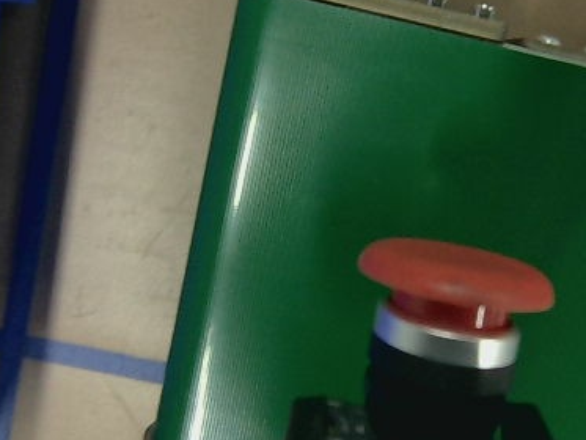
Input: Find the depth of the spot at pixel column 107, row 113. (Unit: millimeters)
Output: 276
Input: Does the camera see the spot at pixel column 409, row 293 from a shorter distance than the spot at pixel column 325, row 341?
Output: Yes
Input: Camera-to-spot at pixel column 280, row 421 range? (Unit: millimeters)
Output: 216
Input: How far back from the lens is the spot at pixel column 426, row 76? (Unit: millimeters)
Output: 194
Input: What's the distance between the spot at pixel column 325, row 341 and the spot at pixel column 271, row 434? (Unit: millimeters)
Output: 32
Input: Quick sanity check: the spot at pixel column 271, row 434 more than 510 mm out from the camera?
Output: No
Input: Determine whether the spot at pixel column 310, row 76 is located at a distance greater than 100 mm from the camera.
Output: Yes
